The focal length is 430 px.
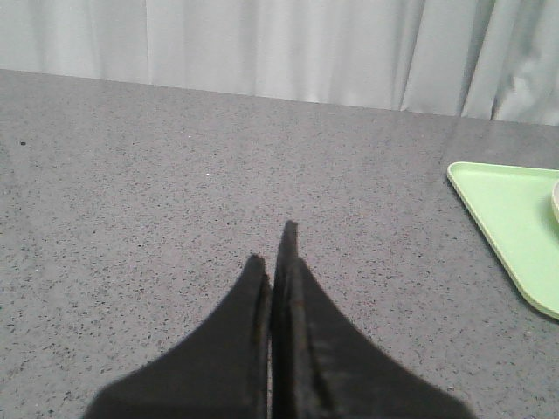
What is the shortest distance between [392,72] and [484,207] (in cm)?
31.7

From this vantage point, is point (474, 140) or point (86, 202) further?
point (474, 140)

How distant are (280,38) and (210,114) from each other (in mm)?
175

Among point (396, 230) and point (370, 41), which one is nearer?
point (396, 230)

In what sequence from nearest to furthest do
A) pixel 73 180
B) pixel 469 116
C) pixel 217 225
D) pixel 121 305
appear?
1. pixel 121 305
2. pixel 217 225
3. pixel 73 180
4. pixel 469 116

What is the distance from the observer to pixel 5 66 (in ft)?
2.431

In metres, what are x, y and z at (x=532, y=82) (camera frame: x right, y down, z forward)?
(0.430, -0.184, 0.737)

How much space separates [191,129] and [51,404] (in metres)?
0.415

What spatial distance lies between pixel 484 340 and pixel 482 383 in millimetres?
42

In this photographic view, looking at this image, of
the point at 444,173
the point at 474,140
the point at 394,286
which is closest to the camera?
the point at 394,286

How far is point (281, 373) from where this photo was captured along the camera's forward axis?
9.0cm

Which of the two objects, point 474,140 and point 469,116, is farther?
point 469,116

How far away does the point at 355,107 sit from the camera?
2.490 ft

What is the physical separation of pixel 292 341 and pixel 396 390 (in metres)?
0.027

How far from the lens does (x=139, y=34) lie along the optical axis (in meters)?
0.708

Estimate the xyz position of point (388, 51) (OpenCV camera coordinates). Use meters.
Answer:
(0.179, -0.231, 0.714)

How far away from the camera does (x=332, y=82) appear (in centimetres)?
74.3

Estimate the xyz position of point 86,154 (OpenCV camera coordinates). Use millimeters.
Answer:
(-238, -43, 531)

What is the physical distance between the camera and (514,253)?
44.1 cm

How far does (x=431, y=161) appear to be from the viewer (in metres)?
0.608

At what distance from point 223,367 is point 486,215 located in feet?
1.626

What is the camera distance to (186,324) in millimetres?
331

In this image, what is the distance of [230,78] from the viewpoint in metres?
0.743
